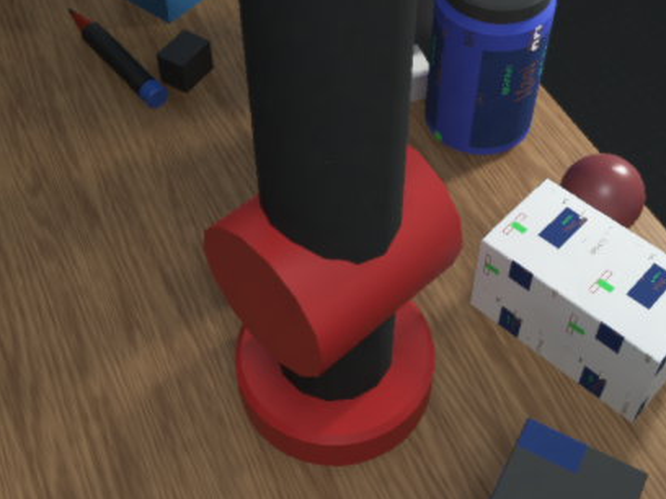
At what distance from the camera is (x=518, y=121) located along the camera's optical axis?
2.281 feet

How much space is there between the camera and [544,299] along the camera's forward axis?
1.897 ft

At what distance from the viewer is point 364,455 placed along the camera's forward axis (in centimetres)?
57.0

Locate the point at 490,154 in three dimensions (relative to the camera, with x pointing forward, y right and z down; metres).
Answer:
(0.713, 0.115, -0.070)

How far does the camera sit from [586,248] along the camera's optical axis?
582mm

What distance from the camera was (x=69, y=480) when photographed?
576 millimetres

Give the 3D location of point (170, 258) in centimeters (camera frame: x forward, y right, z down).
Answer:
(66.8, -11.0, 0.6)

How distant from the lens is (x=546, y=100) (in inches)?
29.69

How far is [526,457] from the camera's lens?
1.651 feet

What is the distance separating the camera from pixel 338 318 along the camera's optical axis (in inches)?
18.04

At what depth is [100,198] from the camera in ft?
2.30
